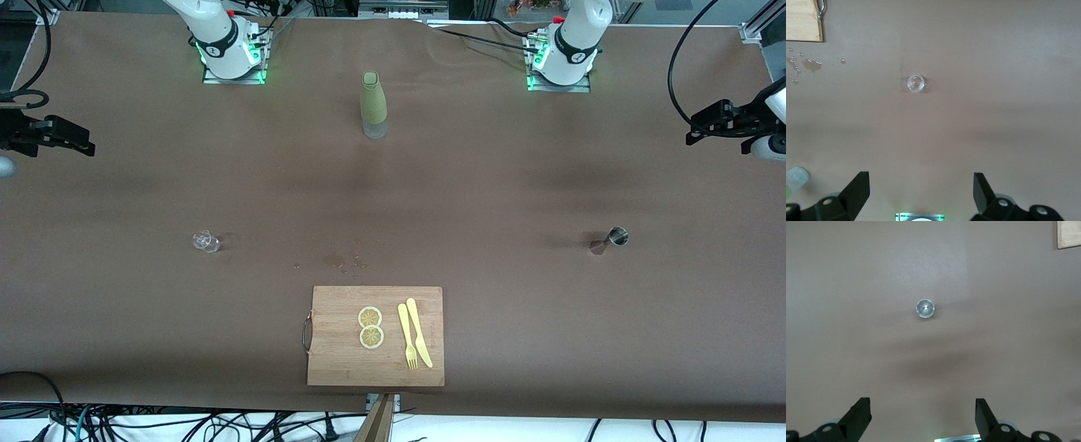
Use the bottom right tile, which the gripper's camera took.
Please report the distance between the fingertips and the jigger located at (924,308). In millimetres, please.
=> The straight-line distance between the gripper tips and the jigger located at (924,308) is 419 mm.
